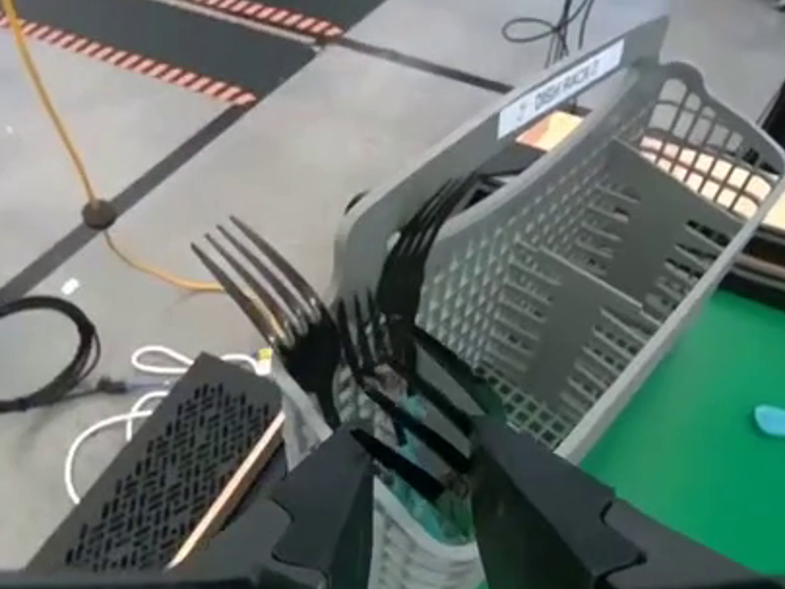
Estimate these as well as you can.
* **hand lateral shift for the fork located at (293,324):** Left by 4 cm
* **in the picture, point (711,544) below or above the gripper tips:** Below
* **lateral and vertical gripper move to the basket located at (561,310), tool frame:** Right by 9 cm, down by 4 cm
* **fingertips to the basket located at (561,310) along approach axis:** 22 cm
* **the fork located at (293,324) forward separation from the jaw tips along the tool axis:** 10 cm
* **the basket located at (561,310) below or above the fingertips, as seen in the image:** Above
